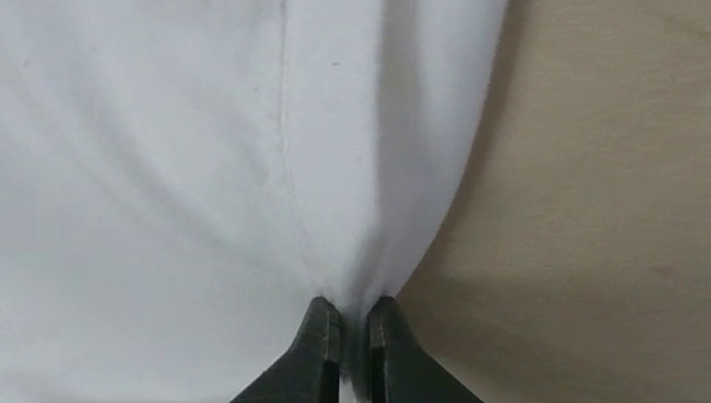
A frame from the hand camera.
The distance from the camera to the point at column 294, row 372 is 0.097 m.
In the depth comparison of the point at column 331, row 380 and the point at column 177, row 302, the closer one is the point at column 331, row 380.
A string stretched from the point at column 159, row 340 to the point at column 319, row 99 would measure 0.083 m.
